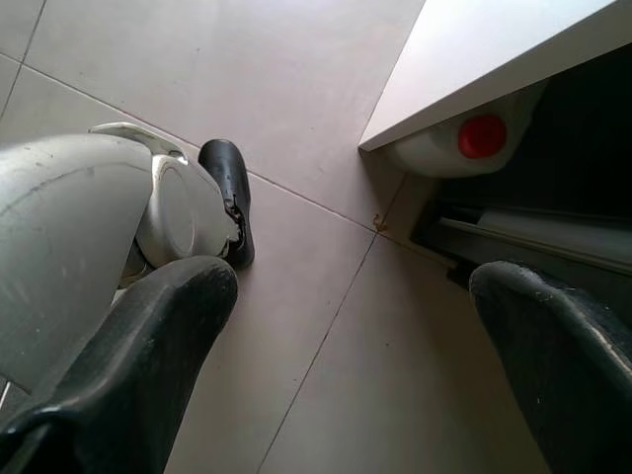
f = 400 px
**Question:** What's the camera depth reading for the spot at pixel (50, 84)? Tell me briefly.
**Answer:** Somewhere near 23.2 inches.

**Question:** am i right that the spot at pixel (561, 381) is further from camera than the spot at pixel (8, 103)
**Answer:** No

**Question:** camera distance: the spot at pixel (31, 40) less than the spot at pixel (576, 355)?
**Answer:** No

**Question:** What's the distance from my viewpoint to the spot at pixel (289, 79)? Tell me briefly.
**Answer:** It's 23.8 inches away.

